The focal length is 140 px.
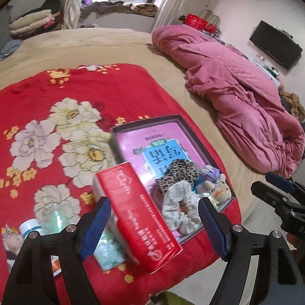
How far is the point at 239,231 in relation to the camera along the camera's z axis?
0.213ft

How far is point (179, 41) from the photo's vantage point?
28.92 inches

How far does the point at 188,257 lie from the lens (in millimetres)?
246

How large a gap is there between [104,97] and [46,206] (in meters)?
0.361

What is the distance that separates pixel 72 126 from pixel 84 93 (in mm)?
146

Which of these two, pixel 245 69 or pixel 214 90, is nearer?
pixel 214 90

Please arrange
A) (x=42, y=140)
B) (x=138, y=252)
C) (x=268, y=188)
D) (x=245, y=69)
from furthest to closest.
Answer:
(x=245, y=69)
(x=42, y=140)
(x=138, y=252)
(x=268, y=188)

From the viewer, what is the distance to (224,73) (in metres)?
0.605

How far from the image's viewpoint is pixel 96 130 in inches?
14.19

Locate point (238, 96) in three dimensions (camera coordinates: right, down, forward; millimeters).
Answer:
(349, -236, 489)

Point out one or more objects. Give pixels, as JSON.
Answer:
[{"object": "small doll-like toy", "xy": [13, 242]}]

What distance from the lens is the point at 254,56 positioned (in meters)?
1.430

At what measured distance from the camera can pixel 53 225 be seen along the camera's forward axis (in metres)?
0.179

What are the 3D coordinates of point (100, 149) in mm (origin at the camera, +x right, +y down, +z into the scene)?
(-124, -8, 331)

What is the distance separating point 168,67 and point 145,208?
806 mm

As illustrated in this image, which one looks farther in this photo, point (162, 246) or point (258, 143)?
point (258, 143)

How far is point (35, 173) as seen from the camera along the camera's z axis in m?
0.245

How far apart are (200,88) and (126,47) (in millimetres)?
612
